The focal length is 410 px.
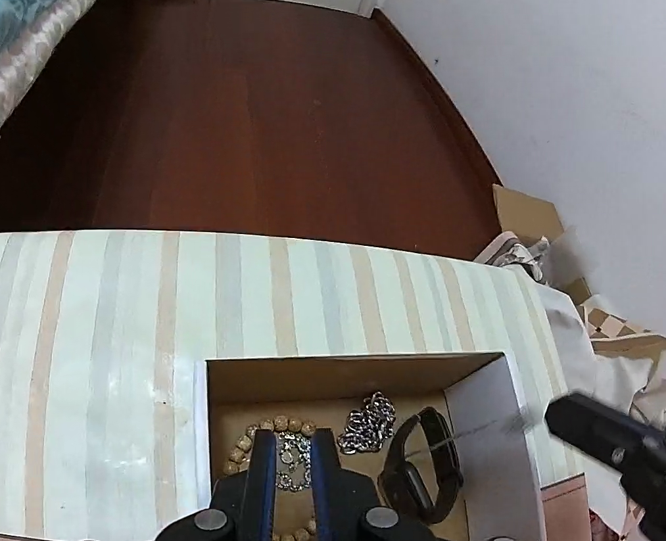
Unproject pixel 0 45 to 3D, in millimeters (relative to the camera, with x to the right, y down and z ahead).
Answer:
(-437, -346, 352)

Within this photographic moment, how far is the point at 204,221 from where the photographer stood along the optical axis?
2.809 feet

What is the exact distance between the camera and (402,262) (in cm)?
33.7

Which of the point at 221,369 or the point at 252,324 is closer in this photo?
the point at 221,369

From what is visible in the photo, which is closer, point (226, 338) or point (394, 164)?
point (226, 338)

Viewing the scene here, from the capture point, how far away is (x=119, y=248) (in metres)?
0.264

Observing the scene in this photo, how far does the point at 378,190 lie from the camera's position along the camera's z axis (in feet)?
3.597

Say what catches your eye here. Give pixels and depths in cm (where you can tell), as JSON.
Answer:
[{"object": "silver chain", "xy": [369, 424]}, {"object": "wooden bead bracelet", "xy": [241, 447]}, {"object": "open cardboard box", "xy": [504, 414], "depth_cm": 21.9}, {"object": "black watch band", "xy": [423, 472]}, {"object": "table", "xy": [54, 382], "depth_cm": 19.9}]

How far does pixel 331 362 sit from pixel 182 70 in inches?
52.49

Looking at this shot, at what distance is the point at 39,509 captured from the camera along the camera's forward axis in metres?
0.154

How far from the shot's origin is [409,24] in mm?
1665

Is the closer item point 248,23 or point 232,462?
point 232,462

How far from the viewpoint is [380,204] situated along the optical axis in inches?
42.03

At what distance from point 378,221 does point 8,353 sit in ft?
2.976

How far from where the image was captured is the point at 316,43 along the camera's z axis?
1.572 metres

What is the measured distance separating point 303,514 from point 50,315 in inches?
8.24

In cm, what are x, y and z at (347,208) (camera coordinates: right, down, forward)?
(3.8, -15.8, 101.6)

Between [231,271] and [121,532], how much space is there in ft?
0.622
